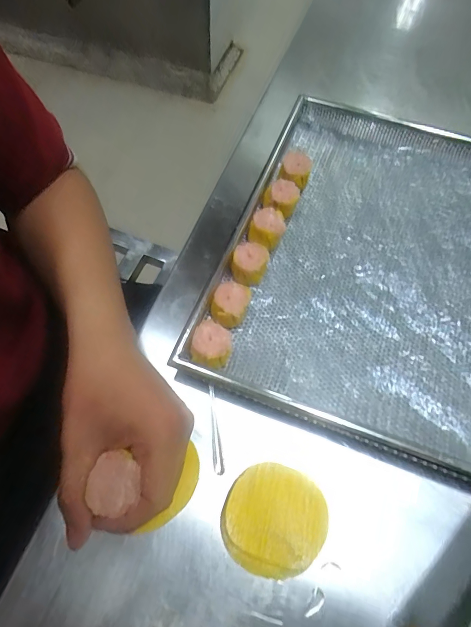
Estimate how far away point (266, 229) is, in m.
0.389
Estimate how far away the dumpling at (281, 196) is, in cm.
42.6
